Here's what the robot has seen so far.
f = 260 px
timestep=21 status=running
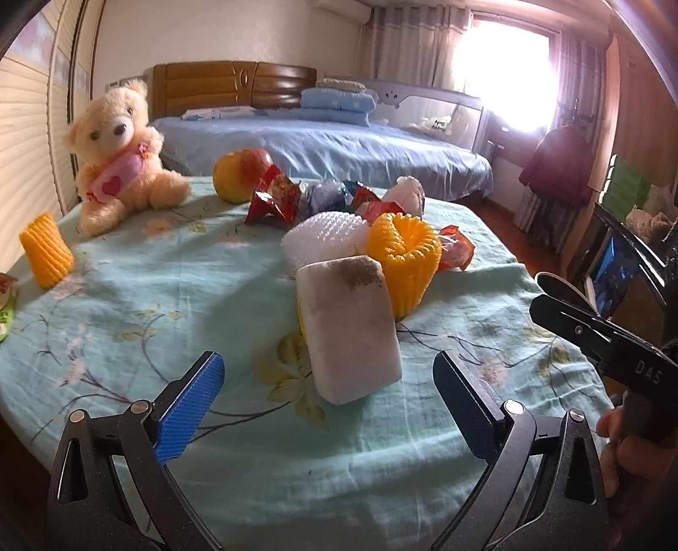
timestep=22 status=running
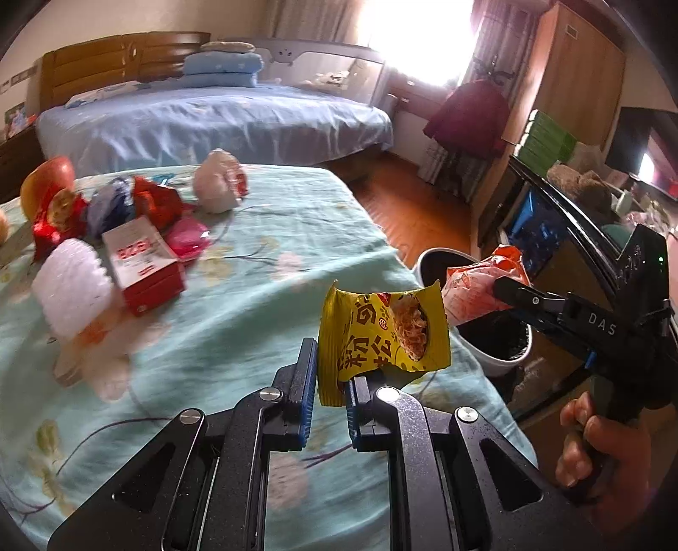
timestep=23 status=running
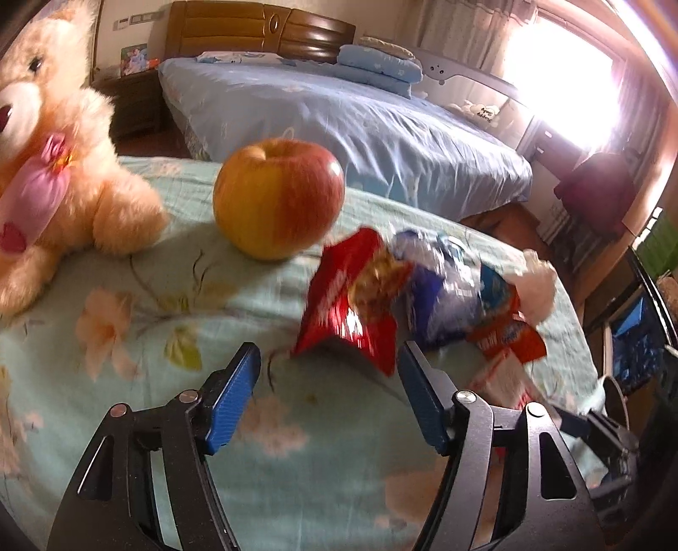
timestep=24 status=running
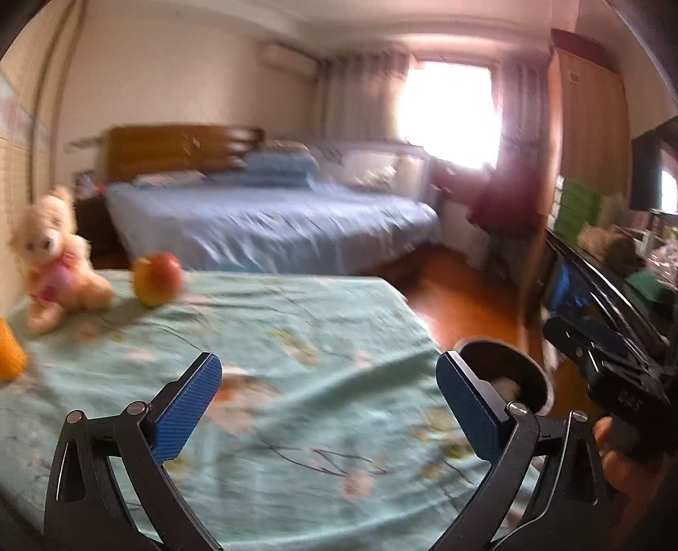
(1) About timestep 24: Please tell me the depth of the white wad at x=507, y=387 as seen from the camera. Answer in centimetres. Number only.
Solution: 36.4
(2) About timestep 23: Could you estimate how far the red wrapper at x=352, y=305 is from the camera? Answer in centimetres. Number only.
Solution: 13.8
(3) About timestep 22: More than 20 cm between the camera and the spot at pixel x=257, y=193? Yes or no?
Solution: Yes
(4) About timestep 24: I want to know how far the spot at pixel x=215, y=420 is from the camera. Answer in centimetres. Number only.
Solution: 21.1
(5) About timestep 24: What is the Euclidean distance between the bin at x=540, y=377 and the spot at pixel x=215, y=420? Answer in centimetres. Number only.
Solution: 50.1
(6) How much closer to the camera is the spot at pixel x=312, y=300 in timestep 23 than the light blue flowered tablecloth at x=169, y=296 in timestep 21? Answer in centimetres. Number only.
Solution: 6.3
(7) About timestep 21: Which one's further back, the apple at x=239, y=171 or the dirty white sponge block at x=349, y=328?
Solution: apple
